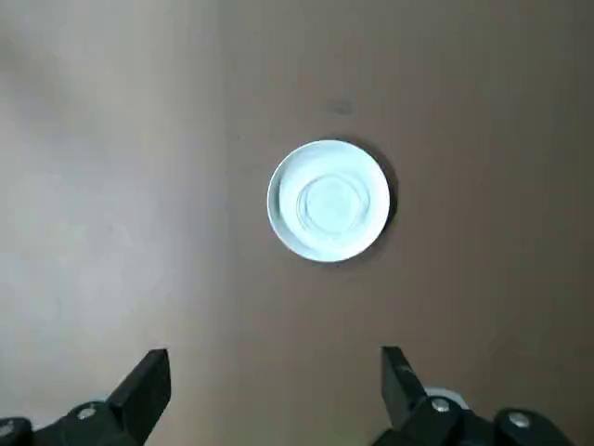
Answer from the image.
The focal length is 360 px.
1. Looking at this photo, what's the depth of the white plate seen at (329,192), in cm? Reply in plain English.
The z-distance from the camera to the white plate seen at (329,192) is 55.0 cm.
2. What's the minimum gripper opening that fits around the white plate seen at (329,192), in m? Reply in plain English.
Measured across, the white plate seen at (329,192) comes to 0.182 m.
